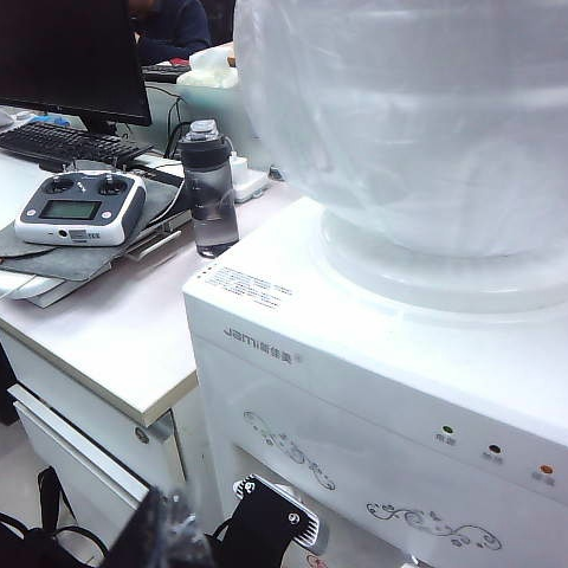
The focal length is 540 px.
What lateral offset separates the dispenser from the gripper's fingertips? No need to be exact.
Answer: Right by 9 cm.
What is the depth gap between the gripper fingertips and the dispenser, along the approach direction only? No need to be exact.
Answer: 19 cm.
